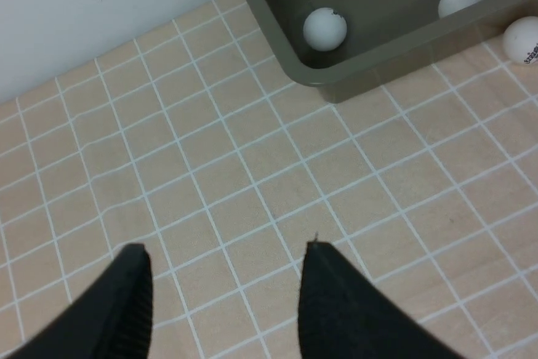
* **width of the ball at (324, 24) in scene:** 4 cm
* **range to the ball at (324, 24):** 51 cm
